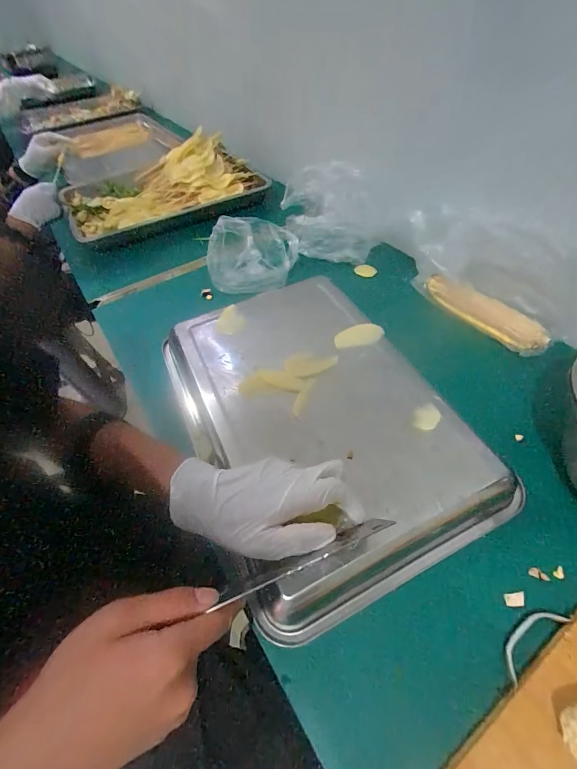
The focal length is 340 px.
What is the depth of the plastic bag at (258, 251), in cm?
68.4
